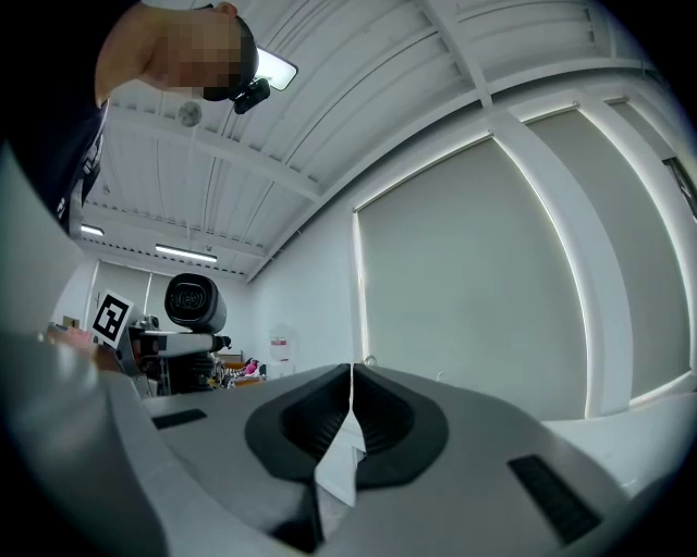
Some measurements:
Depth to the spot at x=313, y=242, please. Answer in metres. Round it. Answer: 2.2 meters
Please tell me the depth of the spot at x=334, y=169 as seen from the camera. Answer in metres. Round it. Answer: 1.7 meters
Is it the case that the spot at x=425, y=240 is closer to the camera than the spot at x=307, y=368? Answer yes or no. Answer: Yes
I need the actual distance from the spot at x=334, y=169 to the spot at x=260, y=291, not the on-screen one. Answer in metres. Round it. Answer: 3.0 meters
